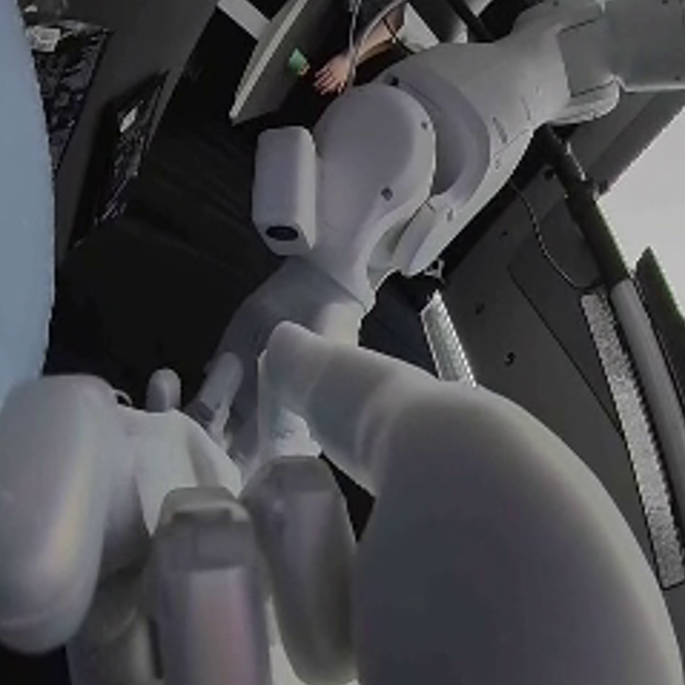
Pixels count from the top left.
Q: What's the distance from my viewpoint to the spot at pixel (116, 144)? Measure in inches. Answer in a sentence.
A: The depth of the spot at pixel (116, 144) is 16.2 in.
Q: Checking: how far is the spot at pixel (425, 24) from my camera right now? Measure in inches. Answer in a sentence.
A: The spot at pixel (425, 24) sits 45.7 in from the camera.
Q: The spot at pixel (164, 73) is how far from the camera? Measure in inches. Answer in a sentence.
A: The spot at pixel (164, 73) appears at a camera distance of 18.7 in.
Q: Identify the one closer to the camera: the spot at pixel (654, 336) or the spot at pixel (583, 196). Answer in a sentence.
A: Comparing the spot at pixel (654, 336) and the spot at pixel (583, 196), the smaller distance from the camera belongs to the spot at pixel (654, 336).
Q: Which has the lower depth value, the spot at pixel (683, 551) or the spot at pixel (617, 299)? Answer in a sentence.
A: Between the spot at pixel (683, 551) and the spot at pixel (617, 299), the one that comes first in depth is the spot at pixel (683, 551).
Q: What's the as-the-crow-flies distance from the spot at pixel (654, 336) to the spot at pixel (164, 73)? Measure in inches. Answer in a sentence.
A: The distance separating the spot at pixel (654, 336) and the spot at pixel (164, 73) is roughly 28.8 in.
